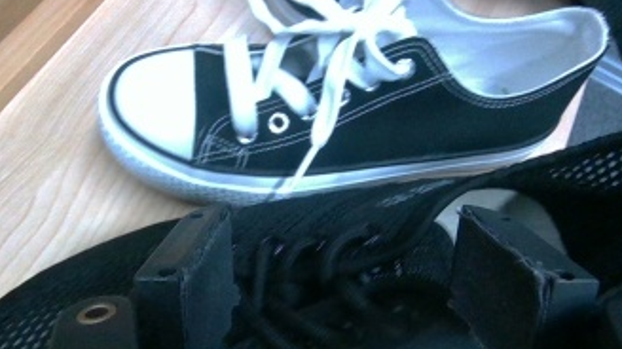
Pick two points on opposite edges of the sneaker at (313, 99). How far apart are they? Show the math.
Actual size ≈ 24.3 cm
Edges: (101, 128), (593, 62)
Size in pixels = sqrt((593 - 101)^2 + (128 - 62)^2) = 496 px
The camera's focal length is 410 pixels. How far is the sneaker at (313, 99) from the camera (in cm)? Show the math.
Depth = focal length * actual size / size in pixels = 410 * 24.3 / 496 = 20.1 cm
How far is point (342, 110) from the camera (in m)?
0.194
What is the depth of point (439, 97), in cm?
19.8
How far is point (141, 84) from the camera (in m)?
0.196
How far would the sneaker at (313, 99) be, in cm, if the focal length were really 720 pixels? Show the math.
Depth = focal length * actual size / size in pixels = 720 * 24.3 / 496 = 35.3 cm
